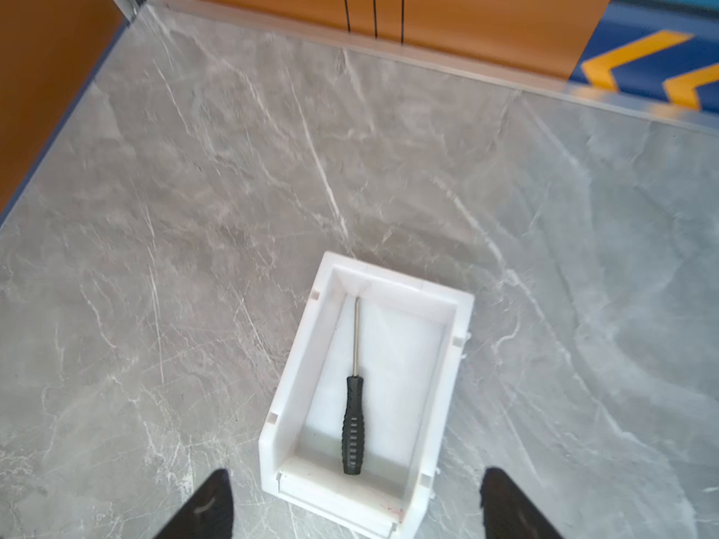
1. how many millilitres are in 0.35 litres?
0.35 litres is 350 millilitres.
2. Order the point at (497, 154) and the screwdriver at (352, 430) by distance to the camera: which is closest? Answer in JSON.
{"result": "screwdriver at (352, 430)"}
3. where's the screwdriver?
inside the white bin
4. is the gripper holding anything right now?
No, the gripper isn't holding anything.
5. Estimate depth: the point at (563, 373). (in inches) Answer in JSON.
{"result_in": 12.8}
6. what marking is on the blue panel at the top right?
yellow-orange chevrons
